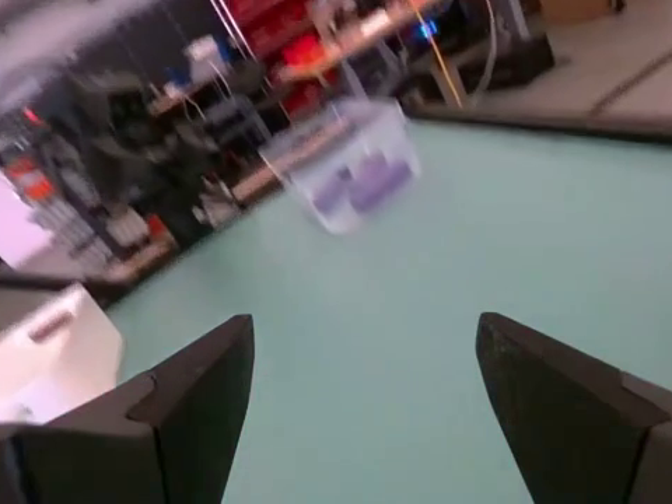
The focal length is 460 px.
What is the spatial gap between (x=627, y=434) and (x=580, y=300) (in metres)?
0.23

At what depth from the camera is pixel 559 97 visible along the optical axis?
7.967 ft

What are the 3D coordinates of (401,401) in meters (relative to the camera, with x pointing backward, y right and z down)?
(-0.272, 0.039, 0.089)

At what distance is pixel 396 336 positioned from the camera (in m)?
0.32

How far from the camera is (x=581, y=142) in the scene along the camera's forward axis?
40.1 cm

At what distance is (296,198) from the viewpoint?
2.117 ft

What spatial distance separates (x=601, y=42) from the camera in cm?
271.9

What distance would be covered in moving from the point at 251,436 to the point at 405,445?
4.60 inches

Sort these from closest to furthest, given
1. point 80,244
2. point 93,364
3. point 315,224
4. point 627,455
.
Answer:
point 627,455 → point 93,364 → point 315,224 → point 80,244

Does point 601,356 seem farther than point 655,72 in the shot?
No

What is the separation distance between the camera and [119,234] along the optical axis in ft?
8.39

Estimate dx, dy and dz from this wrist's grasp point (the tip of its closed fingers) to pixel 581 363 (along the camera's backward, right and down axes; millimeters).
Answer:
(31, 35, 0)

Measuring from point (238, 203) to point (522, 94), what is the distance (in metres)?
2.49

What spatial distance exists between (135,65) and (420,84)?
401.5 cm

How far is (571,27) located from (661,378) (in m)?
3.68

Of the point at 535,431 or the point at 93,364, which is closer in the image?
the point at 535,431

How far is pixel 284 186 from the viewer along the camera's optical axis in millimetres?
711

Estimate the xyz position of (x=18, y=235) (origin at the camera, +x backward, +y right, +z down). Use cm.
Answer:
(-435.5, -315.9, -16.0)

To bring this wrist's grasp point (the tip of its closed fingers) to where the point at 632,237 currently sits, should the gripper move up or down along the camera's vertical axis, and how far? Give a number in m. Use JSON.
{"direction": "up", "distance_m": 0.028}

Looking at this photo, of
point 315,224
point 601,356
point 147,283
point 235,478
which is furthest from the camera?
point 147,283

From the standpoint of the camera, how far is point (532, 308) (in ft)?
0.92

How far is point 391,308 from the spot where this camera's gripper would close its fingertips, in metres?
0.24

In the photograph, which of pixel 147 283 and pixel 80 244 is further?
pixel 80 244

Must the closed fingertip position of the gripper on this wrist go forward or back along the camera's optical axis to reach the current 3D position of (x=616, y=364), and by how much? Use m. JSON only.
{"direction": "forward", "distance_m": 0.116}

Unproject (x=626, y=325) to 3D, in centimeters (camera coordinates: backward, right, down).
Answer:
(-24.0, 15.1, 3.8)

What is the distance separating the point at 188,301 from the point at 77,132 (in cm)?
22.6

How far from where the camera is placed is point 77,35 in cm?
381.9
